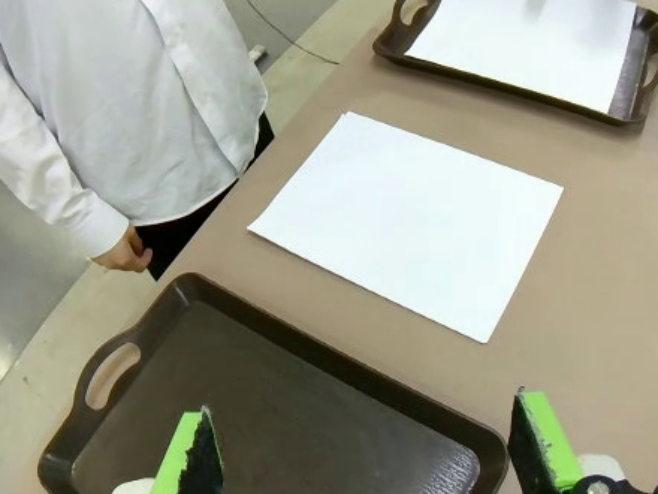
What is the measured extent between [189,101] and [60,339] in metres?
1.269

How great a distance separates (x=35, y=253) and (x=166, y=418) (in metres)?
1.728

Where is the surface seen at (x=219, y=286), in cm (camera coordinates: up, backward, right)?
(-4.2, -56.3, -11.6)

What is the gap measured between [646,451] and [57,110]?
768 mm

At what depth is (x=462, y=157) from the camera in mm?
630

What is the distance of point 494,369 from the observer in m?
0.484

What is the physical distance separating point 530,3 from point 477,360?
1.983 ft

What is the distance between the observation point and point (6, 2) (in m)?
0.507

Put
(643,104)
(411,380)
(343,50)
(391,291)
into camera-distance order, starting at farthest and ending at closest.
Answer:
1. (343,50)
2. (643,104)
3. (391,291)
4. (411,380)

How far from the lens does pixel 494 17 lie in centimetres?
77.0

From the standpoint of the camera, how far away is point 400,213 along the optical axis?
0.601 m

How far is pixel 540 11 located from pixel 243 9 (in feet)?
7.011

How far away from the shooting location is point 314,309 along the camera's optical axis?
554 mm

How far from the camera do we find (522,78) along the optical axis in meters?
0.683

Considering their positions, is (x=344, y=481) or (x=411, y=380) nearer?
(x=344, y=481)

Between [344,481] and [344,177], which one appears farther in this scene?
[344,177]

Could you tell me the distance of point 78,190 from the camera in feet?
2.252

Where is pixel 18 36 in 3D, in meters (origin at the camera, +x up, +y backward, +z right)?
(0.253, -0.545, -0.376)

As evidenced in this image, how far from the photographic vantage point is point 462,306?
52.6 cm

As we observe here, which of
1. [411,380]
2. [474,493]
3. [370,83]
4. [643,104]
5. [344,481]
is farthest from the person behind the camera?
[370,83]

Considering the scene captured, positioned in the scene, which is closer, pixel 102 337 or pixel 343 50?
pixel 102 337

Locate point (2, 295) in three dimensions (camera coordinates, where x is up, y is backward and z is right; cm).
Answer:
(-19.0, -183.4, -127.0)

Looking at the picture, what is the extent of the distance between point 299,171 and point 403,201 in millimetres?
139
